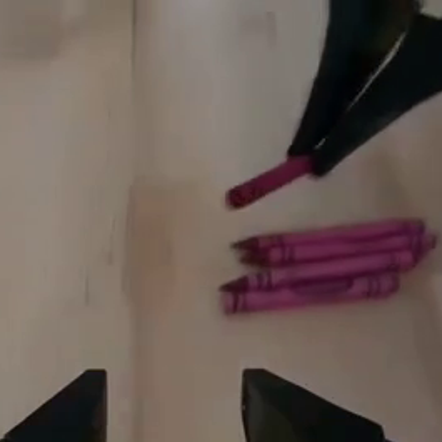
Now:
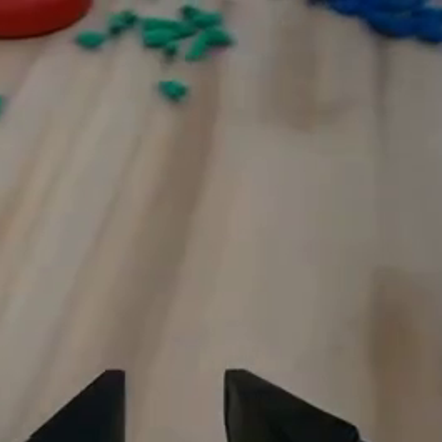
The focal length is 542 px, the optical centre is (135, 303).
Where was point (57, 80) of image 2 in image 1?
out of view
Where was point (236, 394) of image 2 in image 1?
on the gripper
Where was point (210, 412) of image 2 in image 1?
out of view
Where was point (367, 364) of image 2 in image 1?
[123, 298]
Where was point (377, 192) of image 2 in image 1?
[132, 103]
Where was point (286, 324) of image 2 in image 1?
[28, 280]
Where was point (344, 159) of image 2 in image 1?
[94, 77]
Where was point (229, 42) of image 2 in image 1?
out of view
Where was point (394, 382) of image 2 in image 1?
[154, 310]
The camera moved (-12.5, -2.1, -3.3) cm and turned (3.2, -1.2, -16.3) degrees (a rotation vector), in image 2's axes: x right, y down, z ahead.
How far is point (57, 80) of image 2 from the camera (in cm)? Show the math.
Same point in image 1: out of view, so can't triangulate
Depth ~ 38.8 cm
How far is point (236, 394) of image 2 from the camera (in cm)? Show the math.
Same point in image 1: it moves with the camera, so can't triangulate
Depth ~ 9.6 cm
